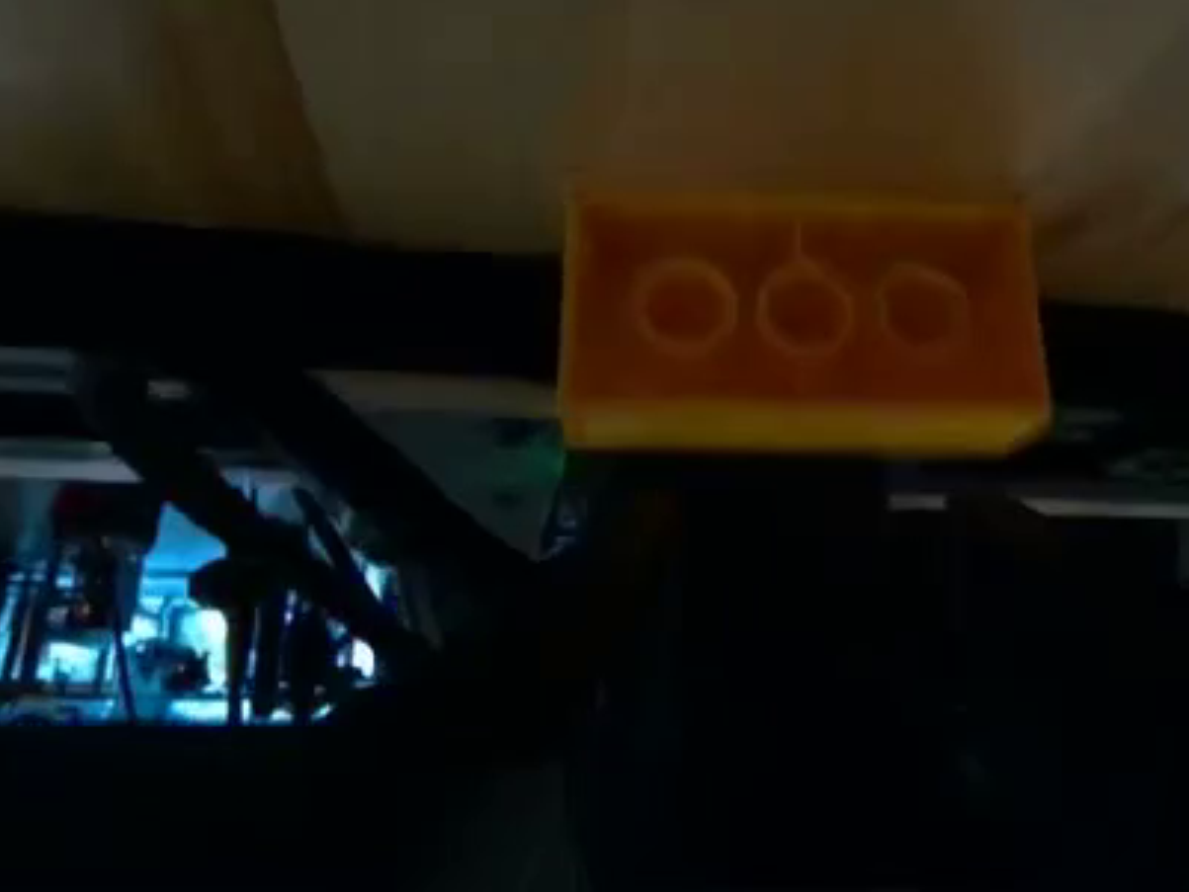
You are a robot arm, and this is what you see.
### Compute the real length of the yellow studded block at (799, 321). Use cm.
6.2 centimetres

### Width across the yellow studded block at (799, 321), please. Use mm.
35 millimetres

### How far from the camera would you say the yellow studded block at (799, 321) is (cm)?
12.4 centimetres

